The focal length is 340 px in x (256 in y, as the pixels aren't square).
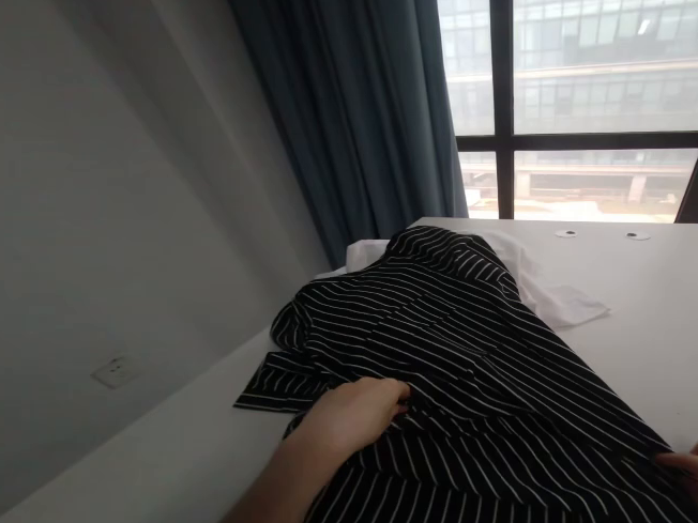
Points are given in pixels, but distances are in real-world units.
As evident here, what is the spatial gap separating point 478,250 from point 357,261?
0.236 metres

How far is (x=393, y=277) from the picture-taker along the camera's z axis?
0.546 metres

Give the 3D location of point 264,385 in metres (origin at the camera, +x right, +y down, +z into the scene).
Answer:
(-0.105, 0.219, 0.510)

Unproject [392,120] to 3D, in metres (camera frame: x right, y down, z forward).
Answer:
(0.171, -0.703, 1.376)

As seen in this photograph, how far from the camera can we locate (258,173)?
1597 mm

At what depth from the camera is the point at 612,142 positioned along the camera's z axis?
45.71 inches

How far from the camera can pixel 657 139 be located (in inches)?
39.67

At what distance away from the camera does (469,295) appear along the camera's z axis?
451 mm

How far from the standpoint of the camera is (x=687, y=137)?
0.917 metres

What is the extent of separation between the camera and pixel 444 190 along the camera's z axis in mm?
1339

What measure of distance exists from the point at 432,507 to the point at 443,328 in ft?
0.782

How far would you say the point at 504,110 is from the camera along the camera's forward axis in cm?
123.8

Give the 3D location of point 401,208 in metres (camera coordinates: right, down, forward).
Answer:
(0.225, -0.312, 1.538)

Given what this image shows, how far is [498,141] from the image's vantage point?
1313 millimetres
